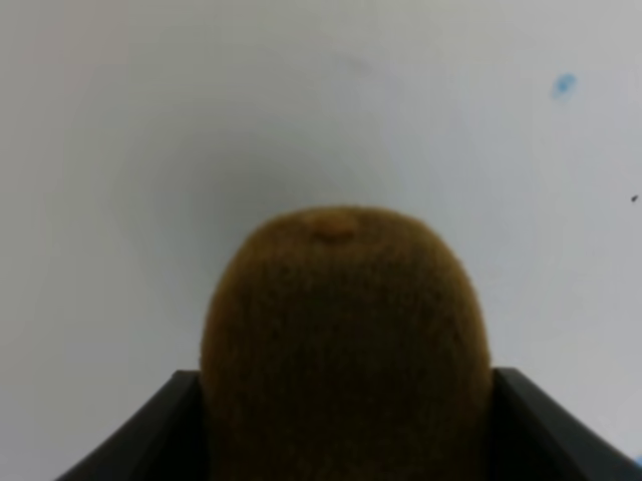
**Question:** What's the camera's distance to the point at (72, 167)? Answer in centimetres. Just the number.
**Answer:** 17.6

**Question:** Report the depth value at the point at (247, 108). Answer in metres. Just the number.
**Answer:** 0.166

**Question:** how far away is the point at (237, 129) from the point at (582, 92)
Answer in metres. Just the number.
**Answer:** 0.091

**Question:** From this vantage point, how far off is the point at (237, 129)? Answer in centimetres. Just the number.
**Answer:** 16.8

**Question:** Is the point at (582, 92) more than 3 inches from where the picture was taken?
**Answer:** yes

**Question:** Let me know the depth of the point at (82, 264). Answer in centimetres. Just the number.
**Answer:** 18.8

